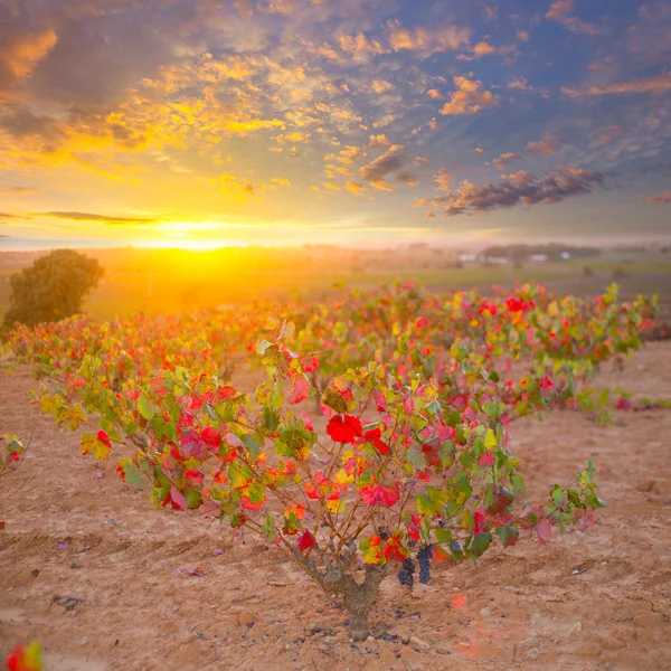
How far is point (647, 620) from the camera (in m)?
3.580
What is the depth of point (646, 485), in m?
6.014
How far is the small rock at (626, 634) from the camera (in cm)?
347.1
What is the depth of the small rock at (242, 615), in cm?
370.3
